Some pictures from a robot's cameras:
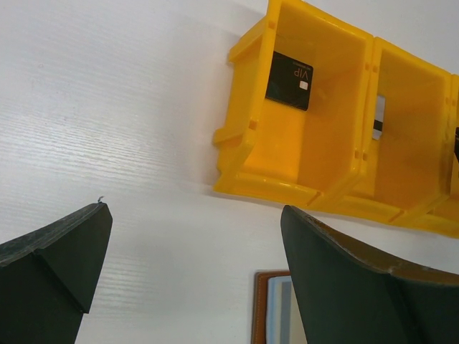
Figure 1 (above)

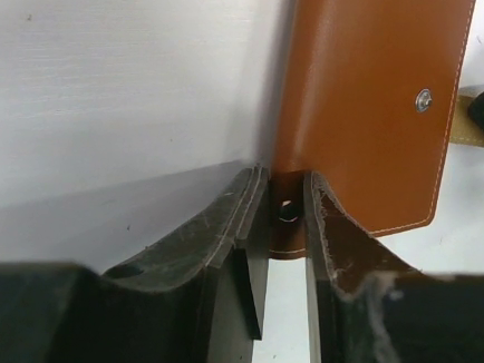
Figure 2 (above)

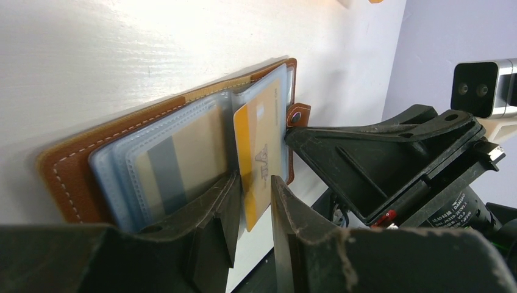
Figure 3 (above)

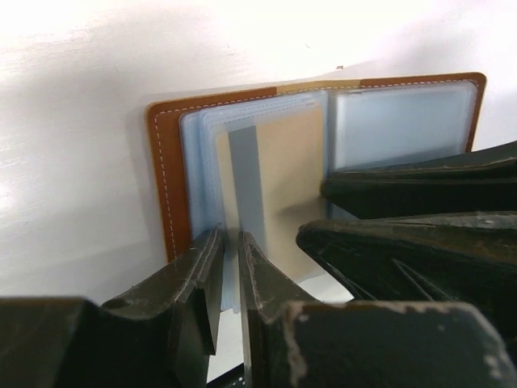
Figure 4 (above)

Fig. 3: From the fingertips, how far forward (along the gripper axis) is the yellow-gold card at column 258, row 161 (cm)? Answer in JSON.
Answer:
{"estimate_cm": 1.5}
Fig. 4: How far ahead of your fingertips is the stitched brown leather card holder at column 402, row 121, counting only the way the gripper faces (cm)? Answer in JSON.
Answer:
{"estimate_cm": 6.2}
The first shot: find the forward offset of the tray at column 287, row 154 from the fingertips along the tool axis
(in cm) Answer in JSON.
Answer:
{"estimate_cm": 15.6}
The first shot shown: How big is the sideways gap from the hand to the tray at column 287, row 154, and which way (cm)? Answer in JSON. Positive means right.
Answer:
{"right_cm": 9.5}
